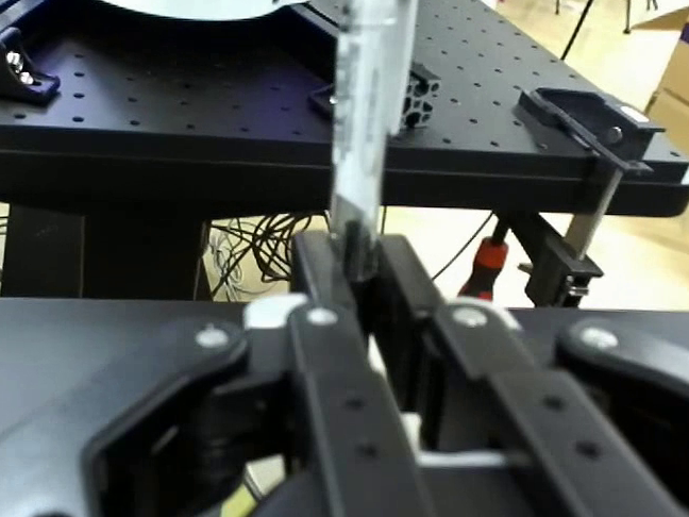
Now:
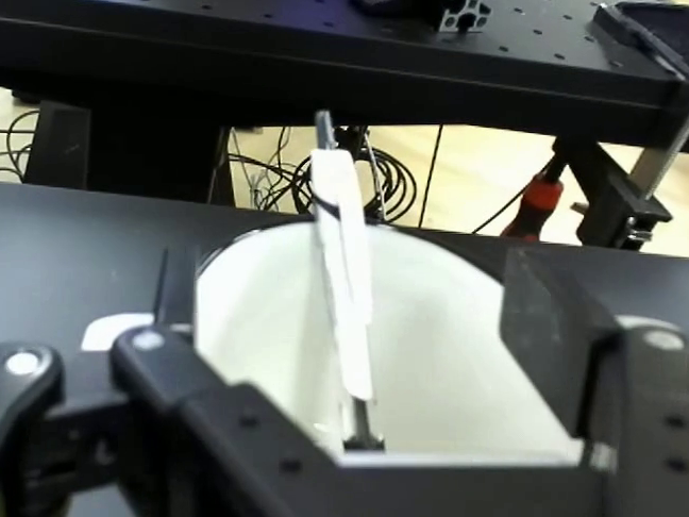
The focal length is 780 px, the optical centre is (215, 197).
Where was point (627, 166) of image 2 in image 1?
[562, 229]
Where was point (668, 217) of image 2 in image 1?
[600, 273]
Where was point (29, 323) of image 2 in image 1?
hidden
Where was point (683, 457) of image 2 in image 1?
on the gripper
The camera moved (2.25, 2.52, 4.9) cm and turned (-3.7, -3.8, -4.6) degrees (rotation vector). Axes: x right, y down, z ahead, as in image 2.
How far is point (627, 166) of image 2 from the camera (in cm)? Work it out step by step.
Match in image 1: (562, 229)
Lens distortion: small
Without the rotation = (562, 229) rotated by (3.7, 3.8, 4.6) degrees = (623, 210)
Parallax in y = 210 - 166 = 44 px
Pixels from centre = 210 - 197 = 13 px
Depth = (focal length × move down - pixels from centre × move ahead) / parallax = (780 × 2.52 - 13 × 4.9) / 44 = (1965.6 - 63.7) / 44 = 1901.9 / 44 = 43.2 cm
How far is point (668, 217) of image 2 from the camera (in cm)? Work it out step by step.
Match in image 1: (600, 273)
Lens distortion: small
Without the rotation = (600, 273) rotated by (3.7, 3.8, 4.6) degrees = (659, 258)
Parallax in y = 258 - 217 = 41 px
Pixels from centre = 258 - 197 = 61 px
Depth = (focal length × move down - pixels from centre × move ahead) / parallax = (780 × 2.52 - 61 × 4.9) / 41 = (1965.6 - 298.9) / 41 = 1666.7 / 41 = 40.7 cm
